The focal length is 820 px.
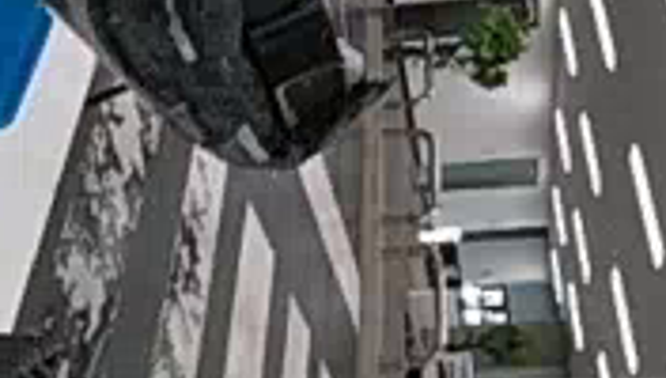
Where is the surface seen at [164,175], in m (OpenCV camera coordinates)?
(-0.608, -0.054, 3.021)

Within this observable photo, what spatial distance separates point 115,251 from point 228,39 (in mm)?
2455

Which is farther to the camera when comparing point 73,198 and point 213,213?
point 213,213

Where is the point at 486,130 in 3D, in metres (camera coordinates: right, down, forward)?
(1.460, -0.566, 7.767)

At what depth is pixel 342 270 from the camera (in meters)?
6.58

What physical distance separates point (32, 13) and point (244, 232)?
11.193ft

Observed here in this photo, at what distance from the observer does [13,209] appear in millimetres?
657

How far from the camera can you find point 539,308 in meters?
8.05

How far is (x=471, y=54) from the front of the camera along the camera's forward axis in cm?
761.6

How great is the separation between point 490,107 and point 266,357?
14.006ft

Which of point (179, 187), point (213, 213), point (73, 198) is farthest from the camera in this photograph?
point (213, 213)

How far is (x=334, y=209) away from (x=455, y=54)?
2.20 meters

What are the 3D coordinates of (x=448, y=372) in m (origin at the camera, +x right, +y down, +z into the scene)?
(1.127, 1.761, 8.185)

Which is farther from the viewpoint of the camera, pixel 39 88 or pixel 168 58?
pixel 39 88

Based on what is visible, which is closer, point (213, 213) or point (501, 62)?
point (213, 213)

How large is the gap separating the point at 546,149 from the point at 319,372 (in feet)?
11.54

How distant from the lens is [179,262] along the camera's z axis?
311.8 cm

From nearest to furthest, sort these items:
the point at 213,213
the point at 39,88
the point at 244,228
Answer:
1. the point at 39,88
2. the point at 213,213
3. the point at 244,228

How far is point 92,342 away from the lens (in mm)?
2418

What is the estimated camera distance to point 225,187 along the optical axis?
12.258ft

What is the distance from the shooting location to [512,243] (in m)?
7.96

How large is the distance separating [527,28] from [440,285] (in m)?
2.59

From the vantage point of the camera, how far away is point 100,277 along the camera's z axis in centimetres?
248.6
